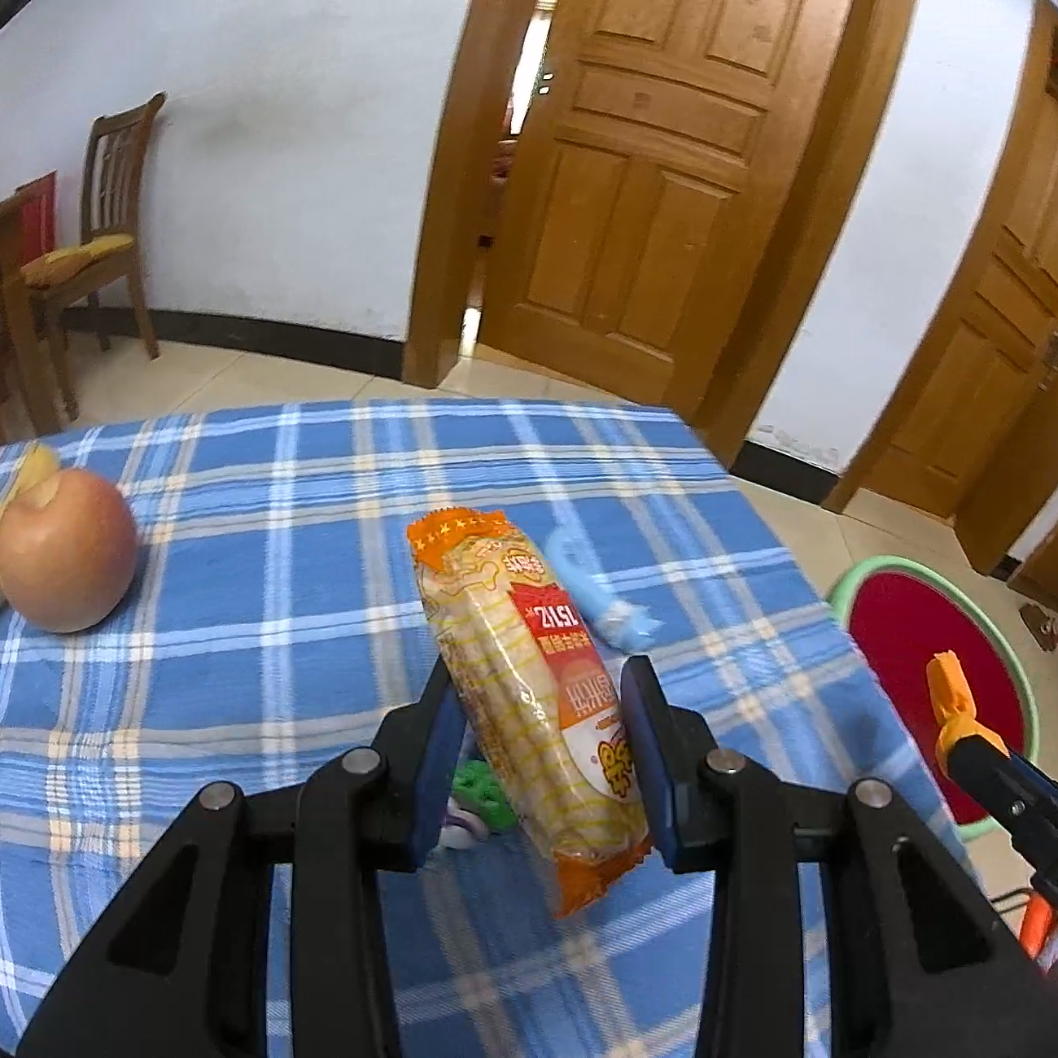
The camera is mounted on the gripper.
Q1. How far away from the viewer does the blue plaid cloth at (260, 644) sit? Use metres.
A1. 0.175 metres

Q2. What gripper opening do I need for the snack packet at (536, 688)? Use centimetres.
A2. 3.1 centimetres

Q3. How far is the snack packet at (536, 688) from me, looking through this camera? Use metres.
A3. 0.095 metres

